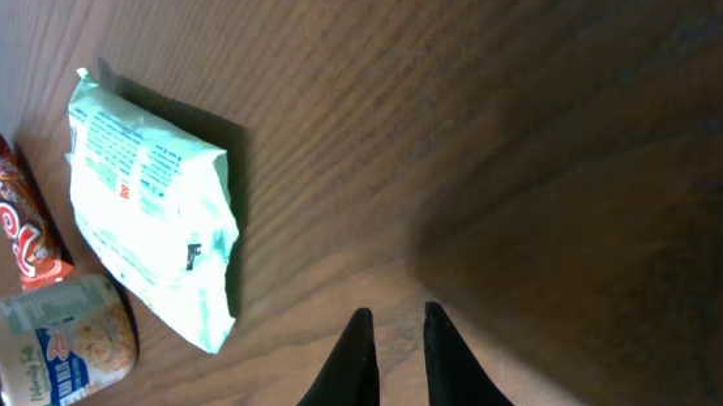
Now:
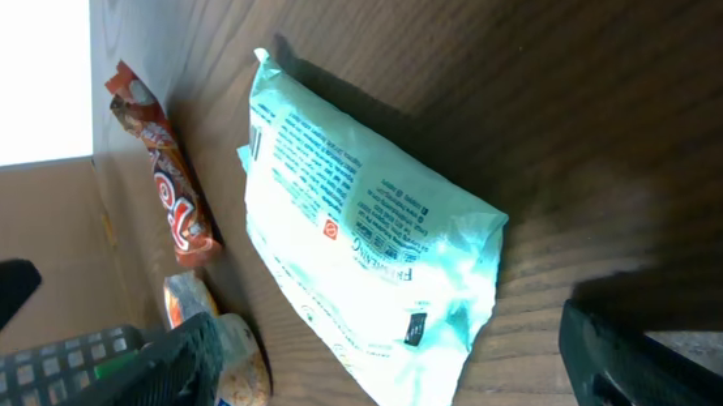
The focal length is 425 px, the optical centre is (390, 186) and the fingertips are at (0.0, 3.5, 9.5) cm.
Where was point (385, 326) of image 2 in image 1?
[171, 258]
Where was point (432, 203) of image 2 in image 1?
[183, 152]
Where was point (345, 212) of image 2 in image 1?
[133, 174]
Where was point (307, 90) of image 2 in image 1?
[117, 97]
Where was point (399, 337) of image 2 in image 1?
[183, 266]
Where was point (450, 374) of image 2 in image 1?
[221, 286]
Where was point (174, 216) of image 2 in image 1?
[18, 244]
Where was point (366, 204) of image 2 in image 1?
[145, 164]
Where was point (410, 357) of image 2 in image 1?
[193, 281]
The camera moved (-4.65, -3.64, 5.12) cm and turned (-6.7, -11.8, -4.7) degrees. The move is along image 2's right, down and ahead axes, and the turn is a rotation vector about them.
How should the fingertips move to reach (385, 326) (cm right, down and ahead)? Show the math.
Same point in image 1: (171, 258)
Lens distortion: small
Without the rotation = (171, 258) rotated by (6.7, 11.8, 4.7) degrees = (271, 191)
Parallax in y = 191 - 326 = -135 px
Pixels from centre = 191 - 186 = 5 px
Depth = (focal length * move down - pixels from centre * move ahead) / parallax = (425 * (-3.64) - 5 * 5.12) / (-135) = (-1547 - 25.6) / (-135) = -1572.6 / (-135) = 11.6 cm
Right of the camera = (x - centre x) * depth / focal length = (385 - 390) * 11.6 / 425 = -0.1 cm
Down from the camera = (y - centre y) * depth / focal length = (326 - 186) * 11.6 / 425 = 3.8 cm
Offset = (right, down, depth) - fingertips = (-0.1, 3.8, 11.6) - (0.0, 3.5, 9.5) = (-0.1, 0.3, 2.1) cm
If I closed now, would that point be between the fingertips? no
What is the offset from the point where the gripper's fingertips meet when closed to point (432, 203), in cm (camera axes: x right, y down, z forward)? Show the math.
Same point in image 1: (183, 152)
Lens distortion: small
Without the rotation = (183, 152) rotated by (6.7, 11.8, 4.7) degrees = (285, 93)
Parallax in x = 285 - 432 = -147 px
Pixels from centre = 285 - 390 = -105 px
Depth = (focal length * move right - pixels from centre * move ahead) / parallax = (425 * (-4.65) - (-105) * 5.12) / (-147) = (-1976.25 - (-537.6)) / (-147) = -1438.65 / (-147) = 9.8 cm
Right of the camera = (x - centre x) * depth / focal length = (432 - 390) * 9.8 / 425 = 1.0 cm
Down from the camera = (y - centre y) * depth / focal length = (203 - 186) * 9.8 / 425 = 0.4 cm
Offset = (right, down, depth) - fingertips = (1.0, 0.4, 9.8) - (0.0, 3.5, 9.5) = (1.0, -3.1, 0.3) cm
If I closed now, would that point be between the fingertips? no
